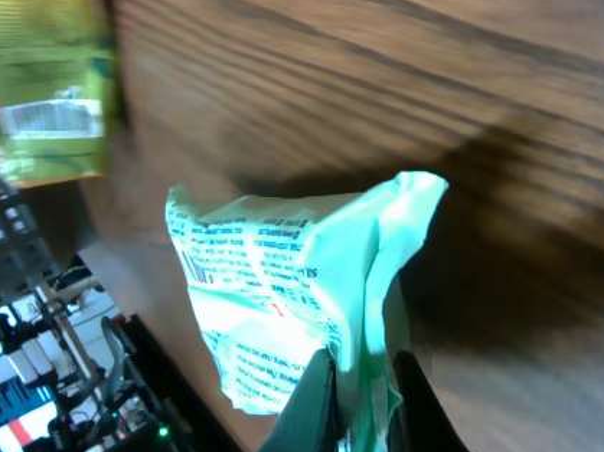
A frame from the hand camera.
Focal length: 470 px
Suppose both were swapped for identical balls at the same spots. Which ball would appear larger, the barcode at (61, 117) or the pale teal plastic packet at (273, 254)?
the pale teal plastic packet

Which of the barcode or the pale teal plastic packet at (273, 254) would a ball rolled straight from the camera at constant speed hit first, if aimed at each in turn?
the pale teal plastic packet

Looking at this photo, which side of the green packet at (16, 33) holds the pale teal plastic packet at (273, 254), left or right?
right

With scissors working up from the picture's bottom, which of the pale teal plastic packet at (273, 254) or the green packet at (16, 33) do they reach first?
the pale teal plastic packet

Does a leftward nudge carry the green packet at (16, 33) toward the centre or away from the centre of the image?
away from the centre

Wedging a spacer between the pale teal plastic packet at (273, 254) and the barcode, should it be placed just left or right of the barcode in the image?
right

